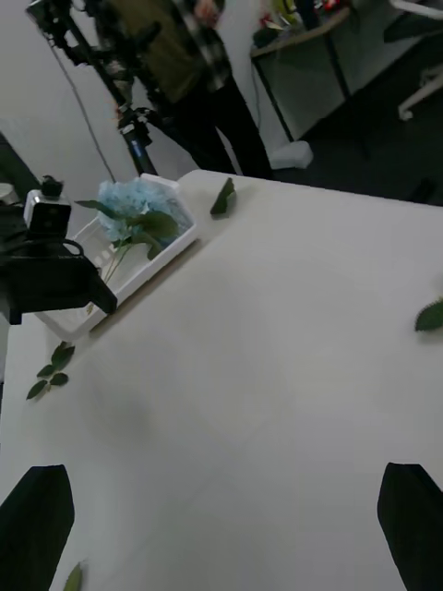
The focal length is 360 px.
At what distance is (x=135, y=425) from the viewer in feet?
1.57

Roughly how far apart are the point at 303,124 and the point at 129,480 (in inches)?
110.07

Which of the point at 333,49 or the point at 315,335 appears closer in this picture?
the point at 315,335

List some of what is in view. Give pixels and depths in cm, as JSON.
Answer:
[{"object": "blue flower", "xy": [130, 200], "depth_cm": 78.1}]

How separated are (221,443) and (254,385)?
0.244 feet

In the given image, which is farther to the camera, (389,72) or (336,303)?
(389,72)

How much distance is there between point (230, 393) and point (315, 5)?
7.050ft

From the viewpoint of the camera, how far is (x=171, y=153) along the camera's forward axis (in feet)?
7.75

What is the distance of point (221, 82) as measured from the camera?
164.3cm

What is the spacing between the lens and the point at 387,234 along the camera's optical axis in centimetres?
47.4

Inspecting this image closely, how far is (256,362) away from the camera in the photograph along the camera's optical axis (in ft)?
1.45

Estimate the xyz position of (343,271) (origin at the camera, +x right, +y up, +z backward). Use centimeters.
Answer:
(16.5, 3.3, -47.1)

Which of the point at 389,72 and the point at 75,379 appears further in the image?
the point at 389,72

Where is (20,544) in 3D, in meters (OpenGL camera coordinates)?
(-0.042, -0.053, -0.077)

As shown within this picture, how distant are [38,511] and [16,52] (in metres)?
2.40

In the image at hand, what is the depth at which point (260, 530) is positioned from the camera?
0.31 m

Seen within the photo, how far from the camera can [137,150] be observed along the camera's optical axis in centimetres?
128.1

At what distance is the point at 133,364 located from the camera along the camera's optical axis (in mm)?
577
